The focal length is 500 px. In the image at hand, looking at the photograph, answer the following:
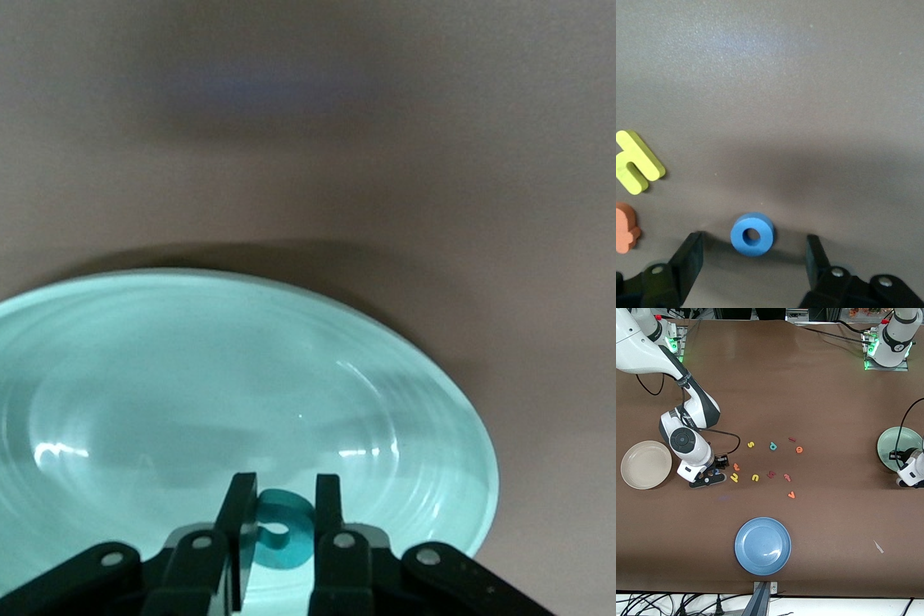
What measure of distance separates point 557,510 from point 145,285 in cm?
19.7

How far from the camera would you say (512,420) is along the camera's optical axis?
0.180m

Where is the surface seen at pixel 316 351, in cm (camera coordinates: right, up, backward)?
(0.3, -1.3, -15.0)

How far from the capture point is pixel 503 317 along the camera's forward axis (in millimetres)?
155

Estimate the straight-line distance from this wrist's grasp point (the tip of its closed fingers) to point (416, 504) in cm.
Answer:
5.6

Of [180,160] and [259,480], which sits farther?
[259,480]

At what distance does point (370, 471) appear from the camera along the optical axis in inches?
7.24

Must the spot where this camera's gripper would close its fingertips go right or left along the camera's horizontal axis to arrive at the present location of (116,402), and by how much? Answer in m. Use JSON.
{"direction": "left", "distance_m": 0.055}

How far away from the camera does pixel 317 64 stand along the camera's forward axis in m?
0.114

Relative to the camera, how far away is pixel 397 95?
0.388ft

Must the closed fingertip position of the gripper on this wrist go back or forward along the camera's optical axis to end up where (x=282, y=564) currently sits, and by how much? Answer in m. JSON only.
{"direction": "back", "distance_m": 0.019}

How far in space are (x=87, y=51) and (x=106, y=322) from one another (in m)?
0.070

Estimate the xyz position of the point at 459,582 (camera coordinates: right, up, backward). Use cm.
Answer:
(3.1, -5.5, -9.8)

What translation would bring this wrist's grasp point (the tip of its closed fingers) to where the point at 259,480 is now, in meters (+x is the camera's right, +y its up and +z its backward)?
(-0.010, -0.001, -0.024)

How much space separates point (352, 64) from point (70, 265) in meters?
0.094

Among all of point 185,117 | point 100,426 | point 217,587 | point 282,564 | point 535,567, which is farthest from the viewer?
point 535,567

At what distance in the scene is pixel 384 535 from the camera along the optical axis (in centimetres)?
13.1

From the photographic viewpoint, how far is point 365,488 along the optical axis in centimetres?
18.9

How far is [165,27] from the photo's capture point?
0.110 meters

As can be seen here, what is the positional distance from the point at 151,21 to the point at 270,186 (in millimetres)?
45

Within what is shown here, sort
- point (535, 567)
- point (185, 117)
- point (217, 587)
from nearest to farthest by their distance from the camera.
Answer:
1. point (217, 587)
2. point (185, 117)
3. point (535, 567)

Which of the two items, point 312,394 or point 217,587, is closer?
point 217,587

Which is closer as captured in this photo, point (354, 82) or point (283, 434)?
point (354, 82)

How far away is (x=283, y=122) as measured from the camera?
0.398 ft

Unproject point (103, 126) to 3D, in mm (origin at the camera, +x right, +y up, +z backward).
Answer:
(-50, 44, -121)

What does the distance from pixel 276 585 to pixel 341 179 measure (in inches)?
7.27
